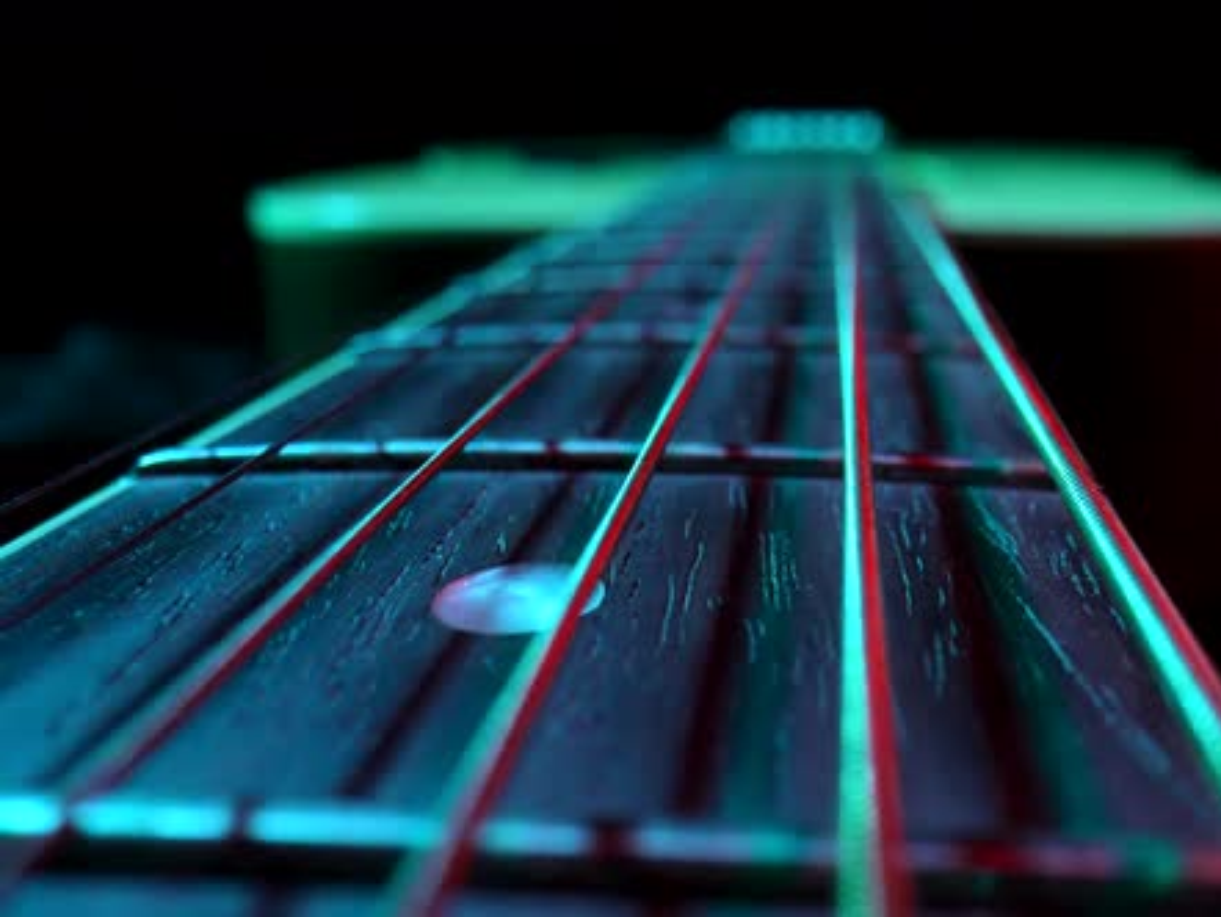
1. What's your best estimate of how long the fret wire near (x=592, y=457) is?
1.8 in
